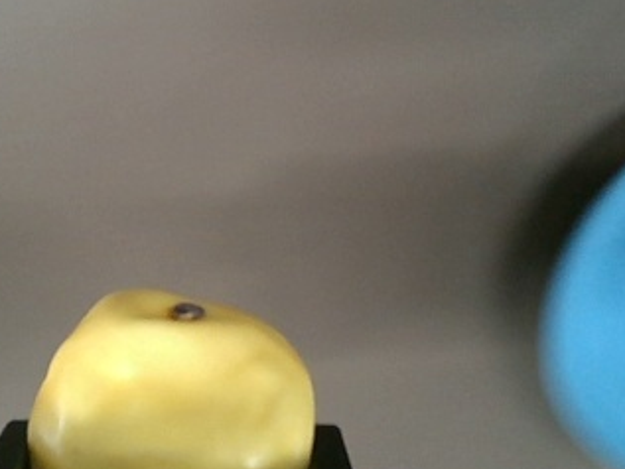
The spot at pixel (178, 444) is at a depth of 13.5cm.
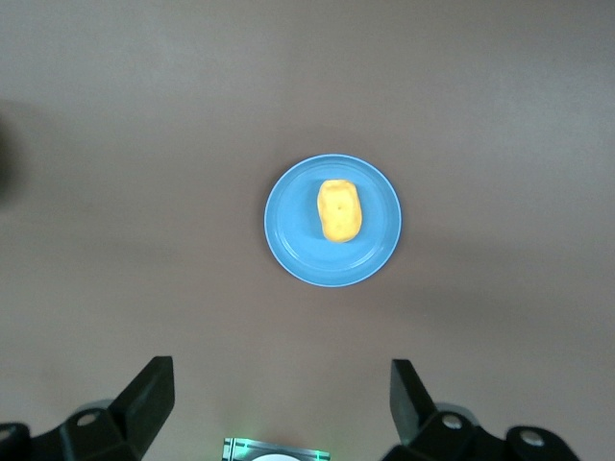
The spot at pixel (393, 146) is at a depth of 53.0cm.
